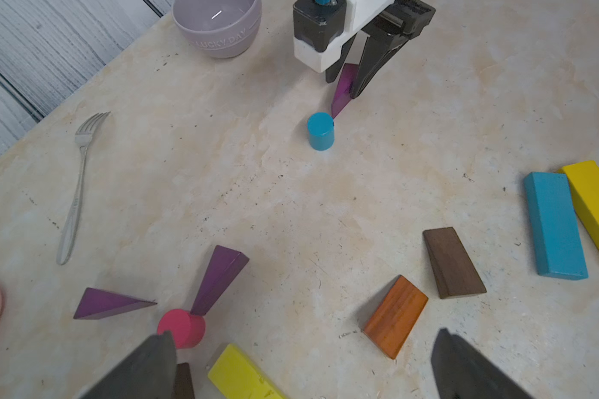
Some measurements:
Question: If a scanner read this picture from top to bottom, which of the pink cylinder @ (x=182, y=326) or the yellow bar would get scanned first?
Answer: the pink cylinder

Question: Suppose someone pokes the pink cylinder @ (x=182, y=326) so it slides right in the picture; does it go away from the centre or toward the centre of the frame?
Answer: toward the centre

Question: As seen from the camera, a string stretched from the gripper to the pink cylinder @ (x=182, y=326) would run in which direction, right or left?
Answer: left

